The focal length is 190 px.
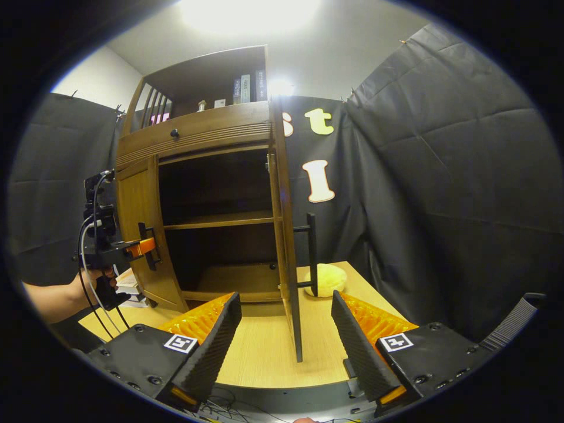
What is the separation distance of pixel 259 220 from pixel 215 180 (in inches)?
17.67

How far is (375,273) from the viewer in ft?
3.315

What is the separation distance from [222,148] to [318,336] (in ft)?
2.234

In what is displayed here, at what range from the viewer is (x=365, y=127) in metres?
1.022

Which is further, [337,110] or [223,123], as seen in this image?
[337,110]

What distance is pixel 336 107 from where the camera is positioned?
4.311 ft

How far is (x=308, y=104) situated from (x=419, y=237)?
52.56 inches

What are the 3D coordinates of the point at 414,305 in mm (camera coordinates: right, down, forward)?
(671, 537, 670)

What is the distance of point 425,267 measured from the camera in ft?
2.151

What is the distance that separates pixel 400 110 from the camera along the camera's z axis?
655mm

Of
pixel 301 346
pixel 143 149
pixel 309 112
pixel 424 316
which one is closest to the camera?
pixel 301 346

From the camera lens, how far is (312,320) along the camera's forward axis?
1.757ft

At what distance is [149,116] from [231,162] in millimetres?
525

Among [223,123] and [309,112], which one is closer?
[223,123]

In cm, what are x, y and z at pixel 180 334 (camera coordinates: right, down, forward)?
(-5.8, 7.9, 7.4)

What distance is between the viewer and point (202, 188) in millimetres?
843

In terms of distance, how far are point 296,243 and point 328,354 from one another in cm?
95.4

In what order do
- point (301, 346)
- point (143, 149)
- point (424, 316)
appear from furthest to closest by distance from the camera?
point (424, 316)
point (143, 149)
point (301, 346)

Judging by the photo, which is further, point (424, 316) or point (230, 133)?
point (424, 316)

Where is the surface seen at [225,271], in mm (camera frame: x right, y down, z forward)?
(-268, 316, 820)

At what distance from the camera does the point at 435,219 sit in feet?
1.907

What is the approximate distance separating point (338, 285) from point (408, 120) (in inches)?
34.65

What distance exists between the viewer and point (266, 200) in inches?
33.39
